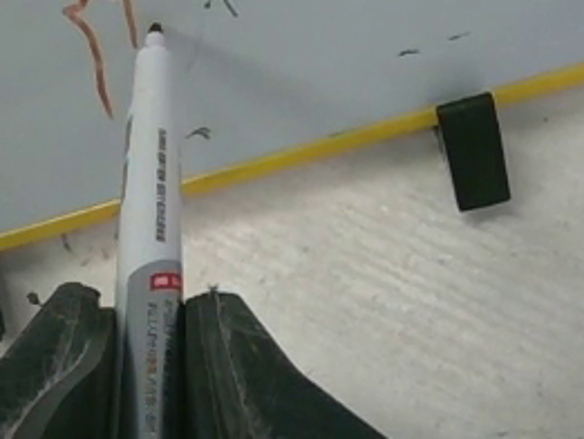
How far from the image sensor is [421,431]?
25.1 centimetres

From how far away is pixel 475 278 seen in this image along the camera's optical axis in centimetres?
25.5

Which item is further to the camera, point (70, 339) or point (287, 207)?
point (287, 207)

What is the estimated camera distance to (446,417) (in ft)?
0.82

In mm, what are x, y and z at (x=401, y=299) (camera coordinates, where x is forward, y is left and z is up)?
(258, -28, -20)

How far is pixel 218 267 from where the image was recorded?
0.27 m

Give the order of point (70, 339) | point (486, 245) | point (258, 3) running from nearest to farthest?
point (70, 339) → point (258, 3) → point (486, 245)

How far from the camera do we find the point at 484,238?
0.26 m

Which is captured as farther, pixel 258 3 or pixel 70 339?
pixel 258 3

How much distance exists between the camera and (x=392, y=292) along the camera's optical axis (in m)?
0.26

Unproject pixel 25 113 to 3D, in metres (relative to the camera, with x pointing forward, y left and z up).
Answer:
(0.226, 0.064, 0.025)

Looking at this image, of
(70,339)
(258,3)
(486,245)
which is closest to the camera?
(70,339)

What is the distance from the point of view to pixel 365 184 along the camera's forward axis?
0.27m

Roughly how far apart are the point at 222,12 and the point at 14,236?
0.297ft

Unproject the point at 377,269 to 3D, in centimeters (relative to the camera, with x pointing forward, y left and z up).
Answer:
(26.1, -2.2, -1.3)

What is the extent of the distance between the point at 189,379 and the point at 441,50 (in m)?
0.13

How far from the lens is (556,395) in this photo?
0.25m

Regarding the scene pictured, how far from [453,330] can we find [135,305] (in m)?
0.13

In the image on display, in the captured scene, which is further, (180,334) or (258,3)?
(258,3)

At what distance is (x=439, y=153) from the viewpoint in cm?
26.3

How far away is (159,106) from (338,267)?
0.10 metres

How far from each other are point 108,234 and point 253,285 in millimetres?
46

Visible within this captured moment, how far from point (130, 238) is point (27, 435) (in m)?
0.07
